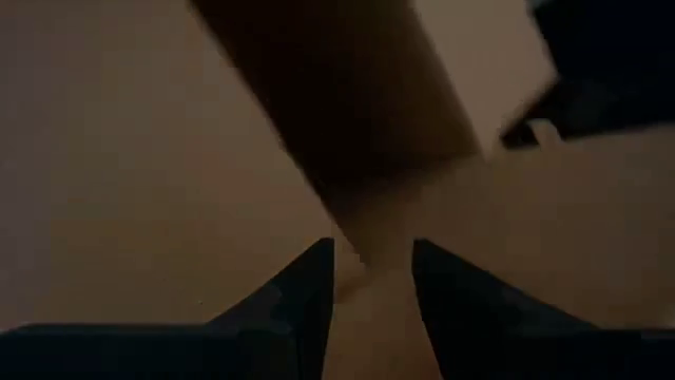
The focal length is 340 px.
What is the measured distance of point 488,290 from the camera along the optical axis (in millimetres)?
70

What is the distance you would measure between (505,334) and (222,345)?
46 millimetres

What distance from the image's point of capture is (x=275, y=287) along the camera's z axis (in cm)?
7.1

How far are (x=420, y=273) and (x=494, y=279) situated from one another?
0.024 meters

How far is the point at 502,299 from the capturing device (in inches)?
2.59

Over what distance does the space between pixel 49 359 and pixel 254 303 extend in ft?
0.108

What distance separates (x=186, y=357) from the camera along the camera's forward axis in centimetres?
3.5

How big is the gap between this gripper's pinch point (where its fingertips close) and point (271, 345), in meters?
0.068

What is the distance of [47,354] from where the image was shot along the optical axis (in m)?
0.035

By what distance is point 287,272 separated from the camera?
0.258 feet

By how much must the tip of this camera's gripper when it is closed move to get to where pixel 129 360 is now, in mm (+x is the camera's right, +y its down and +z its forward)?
(-32, -2, -75)

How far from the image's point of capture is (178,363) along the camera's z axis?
35 mm

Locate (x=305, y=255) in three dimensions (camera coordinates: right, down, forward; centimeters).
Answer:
(-0.9, 1.6, 9.0)

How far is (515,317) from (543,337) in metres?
0.011

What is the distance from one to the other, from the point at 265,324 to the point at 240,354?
0.022 metres

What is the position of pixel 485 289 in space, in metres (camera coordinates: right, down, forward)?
(0.030, 0.020, 0.070)

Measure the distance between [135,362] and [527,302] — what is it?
0.211 ft

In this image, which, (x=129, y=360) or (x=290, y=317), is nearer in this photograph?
(x=129, y=360)

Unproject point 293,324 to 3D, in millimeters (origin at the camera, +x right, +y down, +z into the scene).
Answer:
(-8, 22, 57)

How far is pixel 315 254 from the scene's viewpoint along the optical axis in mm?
90

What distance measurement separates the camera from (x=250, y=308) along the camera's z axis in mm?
62
